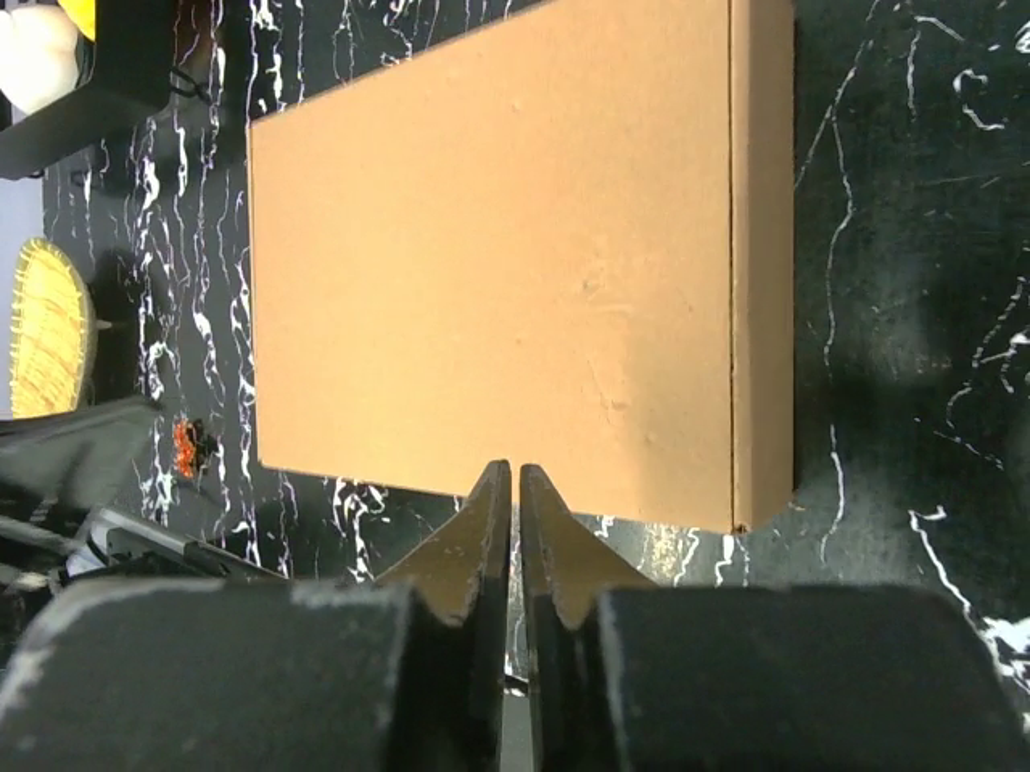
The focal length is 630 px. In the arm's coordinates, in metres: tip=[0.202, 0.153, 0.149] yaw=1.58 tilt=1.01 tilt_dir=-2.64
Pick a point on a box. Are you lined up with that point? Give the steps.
Box: at (523, 234)
Spot straight below the gripper: (650, 447)
Offset right in the picture ≈ -0.047 m
Offset up in the picture ≈ 0.075 m
Picture right, in the arm's axes = (cos(yaw), sin(yaw)) = (cos(1.58), sin(1.58)) = (-0.009, 1.000)
Picture up, in the arm's axes = (-sin(yaw), cos(yaw)) = (-1.000, -0.009)
Move = offset right × picture right + offset up × picture up = -0.047 × (-0.009, 1.000) + 0.075 × (-1.000, -0.009) = (-0.075, -0.048) m
Goal = tip + move = (0.202, 0.153) + (-0.075, -0.048) = (0.127, 0.105) m
Distance to move = √((-0.075)² + (-0.048)²) = 0.089 m
Lined up (within 0.02 m)? 0.089 ≥ 0.02, so no
